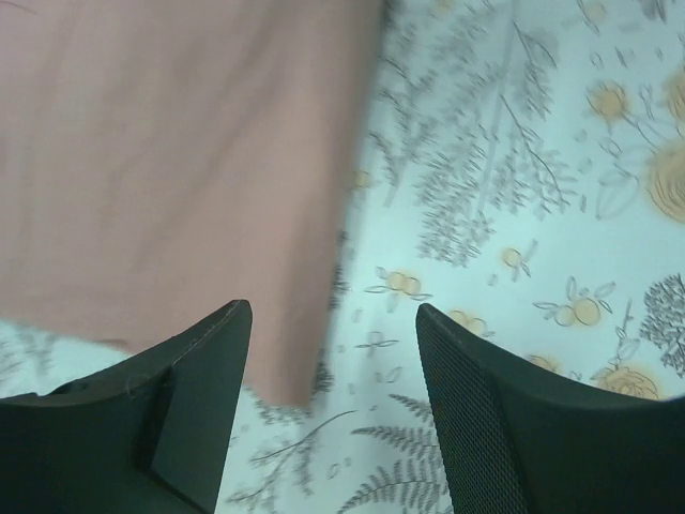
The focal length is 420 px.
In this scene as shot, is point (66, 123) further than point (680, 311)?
Yes

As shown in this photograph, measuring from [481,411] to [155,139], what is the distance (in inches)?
9.76

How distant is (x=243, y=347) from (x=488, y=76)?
0.18m

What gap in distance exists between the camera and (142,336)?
24.8cm

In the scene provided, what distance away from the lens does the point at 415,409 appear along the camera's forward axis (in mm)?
211

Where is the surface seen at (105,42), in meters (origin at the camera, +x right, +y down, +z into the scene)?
(-0.151, -0.144, 0.274)

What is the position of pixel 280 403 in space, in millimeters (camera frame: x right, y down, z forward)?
(-29, 76, 225)

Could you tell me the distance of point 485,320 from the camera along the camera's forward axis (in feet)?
0.68

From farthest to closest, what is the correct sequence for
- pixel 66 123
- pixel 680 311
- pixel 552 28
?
pixel 66 123 > pixel 552 28 > pixel 680 311

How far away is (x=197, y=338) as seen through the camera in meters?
0.10

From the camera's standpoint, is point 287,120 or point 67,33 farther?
point 67,33

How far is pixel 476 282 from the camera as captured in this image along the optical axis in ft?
0.69

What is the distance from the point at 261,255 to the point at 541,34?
18.8cm

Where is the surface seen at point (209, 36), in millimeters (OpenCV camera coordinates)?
(-76, -137, 254)

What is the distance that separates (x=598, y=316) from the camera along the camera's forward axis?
0.20m

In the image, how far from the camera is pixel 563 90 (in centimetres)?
21.0

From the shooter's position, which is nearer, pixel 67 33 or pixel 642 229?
pixel 642 229

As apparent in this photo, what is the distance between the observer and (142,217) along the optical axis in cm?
25.5

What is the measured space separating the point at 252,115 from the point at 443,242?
13.2cm

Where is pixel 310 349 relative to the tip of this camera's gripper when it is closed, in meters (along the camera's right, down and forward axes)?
(-0.011, 0.029, 0.075)

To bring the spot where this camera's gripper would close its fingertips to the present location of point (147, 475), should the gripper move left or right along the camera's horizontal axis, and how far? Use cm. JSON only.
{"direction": "left", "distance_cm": 3.1}

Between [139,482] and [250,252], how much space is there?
0.17 meters

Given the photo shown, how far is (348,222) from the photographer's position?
0.746ft

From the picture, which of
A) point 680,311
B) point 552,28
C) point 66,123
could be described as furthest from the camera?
point 66,123

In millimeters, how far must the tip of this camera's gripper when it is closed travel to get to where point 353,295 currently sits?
75

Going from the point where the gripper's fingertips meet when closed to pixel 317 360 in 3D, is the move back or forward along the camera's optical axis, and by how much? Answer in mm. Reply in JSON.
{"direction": "forward", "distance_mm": 74}

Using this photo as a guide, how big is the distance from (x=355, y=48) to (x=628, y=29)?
136mm
